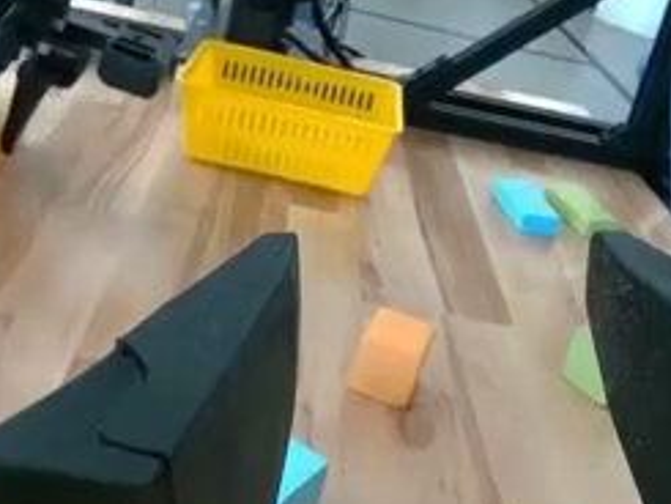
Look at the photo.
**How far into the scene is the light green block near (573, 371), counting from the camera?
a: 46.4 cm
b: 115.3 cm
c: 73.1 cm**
a

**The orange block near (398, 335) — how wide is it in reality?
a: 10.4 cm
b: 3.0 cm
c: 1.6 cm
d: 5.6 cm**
b

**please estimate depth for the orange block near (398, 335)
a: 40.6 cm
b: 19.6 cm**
a

